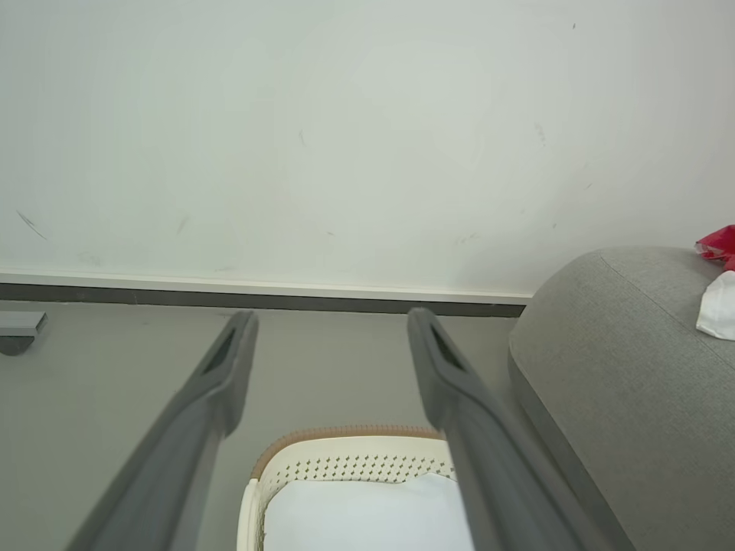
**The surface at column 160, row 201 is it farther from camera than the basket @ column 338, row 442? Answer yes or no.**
yes

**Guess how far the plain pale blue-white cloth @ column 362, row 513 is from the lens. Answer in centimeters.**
45.3 centimeters

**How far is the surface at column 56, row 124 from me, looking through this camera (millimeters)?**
539 millimeters

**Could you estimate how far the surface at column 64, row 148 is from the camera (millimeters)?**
560 millimeters

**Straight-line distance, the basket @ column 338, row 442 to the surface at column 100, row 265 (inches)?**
23.4 inches

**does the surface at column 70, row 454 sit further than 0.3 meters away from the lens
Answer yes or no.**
yes

